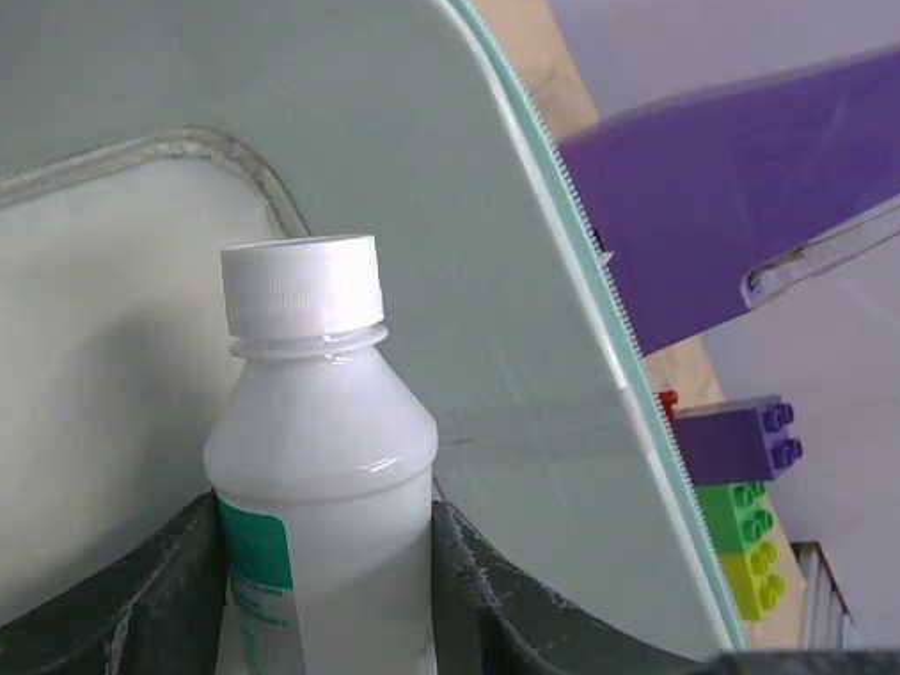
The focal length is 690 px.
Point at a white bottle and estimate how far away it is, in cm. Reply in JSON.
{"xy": [320, 453], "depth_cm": 11.6}
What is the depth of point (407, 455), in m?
0.122
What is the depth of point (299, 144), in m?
0.176
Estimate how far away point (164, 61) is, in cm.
12.2
